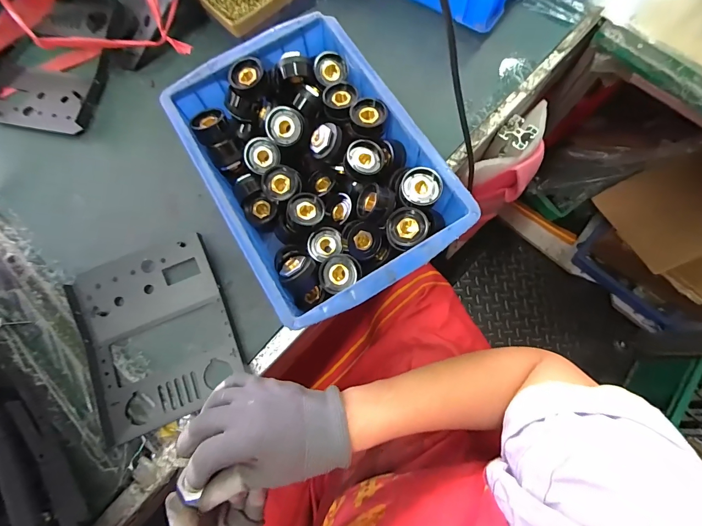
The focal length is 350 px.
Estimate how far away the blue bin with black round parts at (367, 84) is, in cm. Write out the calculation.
Endpoints: (253, 38), (392, 285)
Physical span ≈ 30.6 cm
Apparent span = sqrt((392 - 253)^2 + (285 - 38)^2) = 283 px
Depth = focal length * physical span / apparent span = 350 * 30.6 / 283 = 37.8 cm
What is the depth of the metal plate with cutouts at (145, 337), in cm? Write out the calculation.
Endpoints: (126, 255), (180, 419)
Physical span ≈ 18.6 cm
Apparent span = sqrt((180 - 126)^2 + (419 - 255)^2) = 173 px
Depth = focal length * physical span / apparent span = 350 * 18.6 / 173 = 37.6 cm
